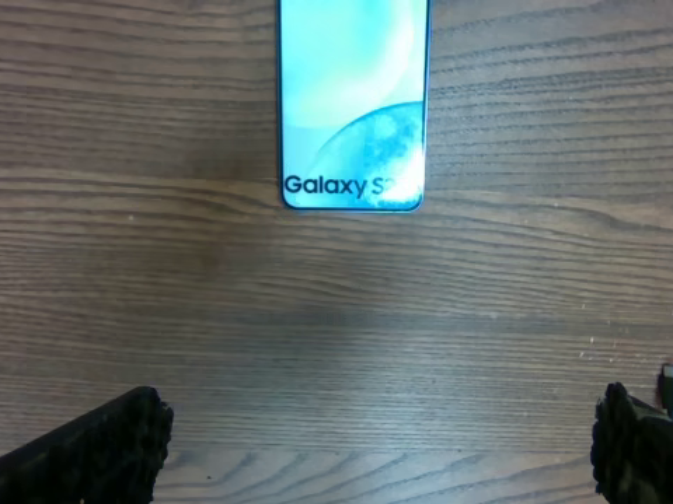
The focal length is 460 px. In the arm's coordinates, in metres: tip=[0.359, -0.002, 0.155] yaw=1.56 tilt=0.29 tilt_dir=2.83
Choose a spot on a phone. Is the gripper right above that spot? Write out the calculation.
Phone: pixel (352, 41)
Where the gripper would land: (359, 262)
Error right in the image ≈ -0.004 m
Error up in the image ≈ 0.112 m
Image right, in the arm's axes = (cos(yaw), sin(yaw)) = (cos(1.56), sin(1.56)) = (0.011, 1.000)
Image up, in the arm's axes = (-sin(yaw), cos(yaw)) = (-1.000, 0.011)
Move = error right × image right + error up × image up = -0.004 × (0.011, 1.000) + 0.112 × (-1.000, 0.011) = (-0.112, -0.003) m
Goal = tip + move = (0.359, -0.002) + (-0.112, -0.003) = (0.247, -0.005) m
Length of the move = √((-0.112)² + (-0.003)²) = 0.112 m
Lined up (within 0.02 m)? 0.112 ≥ 0.02, so no
